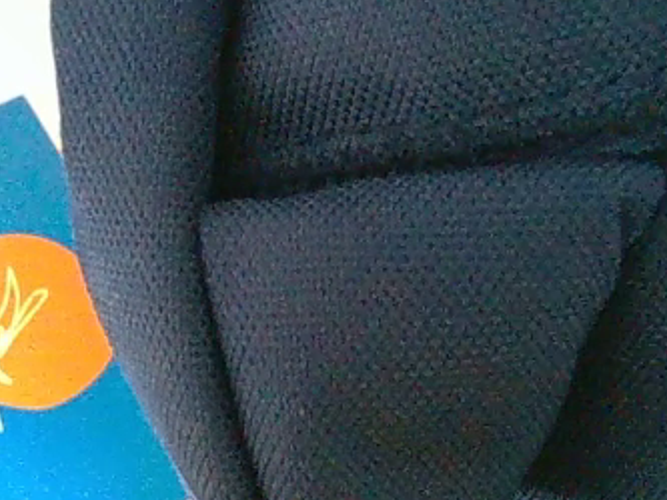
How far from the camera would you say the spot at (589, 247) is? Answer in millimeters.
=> 77 mm.
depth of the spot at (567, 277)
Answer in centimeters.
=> 7.7 cm.
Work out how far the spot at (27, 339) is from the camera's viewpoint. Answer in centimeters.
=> 69.5 cm.
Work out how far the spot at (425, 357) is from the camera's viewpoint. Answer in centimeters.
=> 7.4 cm.
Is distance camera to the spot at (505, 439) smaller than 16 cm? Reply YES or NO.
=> YES.
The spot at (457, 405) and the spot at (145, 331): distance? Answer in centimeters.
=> 3.1 cm.
